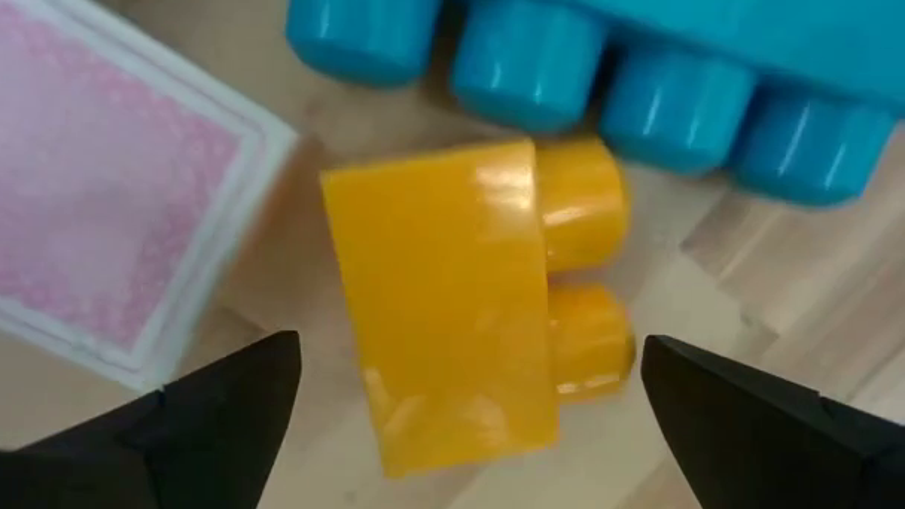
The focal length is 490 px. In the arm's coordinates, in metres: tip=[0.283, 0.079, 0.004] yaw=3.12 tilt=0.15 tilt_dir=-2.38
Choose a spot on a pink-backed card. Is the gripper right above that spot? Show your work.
Pink-backed card: pixel (119, 158)
Where the gripper would land: (475, 353)
Offset right in the image ~ -0.070 m
Offset up in the image ~ 0.043 m
Image right, in the arm's axes = (cos(yaw), sin(yaw)) = (cos(3.12), sin(3.12)) = (-1.000, 0.022)
Image up, in the arm's axes = (-sin(yaw), cos(yaw)) = (-0.022, -1.000)
Move = offset right * image right + offset up * image up = -0.070 * (-1.000, 0.022) + 0.043 * (-0.022, -1.000) = (0.069, -0.045) m
Goal = tip + move = (0.283, 0.079) + (0.069, -0.045) = (0.352, 0.034) m
Distance to move = sqrt(0.069**2 + (-0.045)**2) = 0.082 m
Lined up (within 0.02 m)? 0.082 >= 0.02, so no
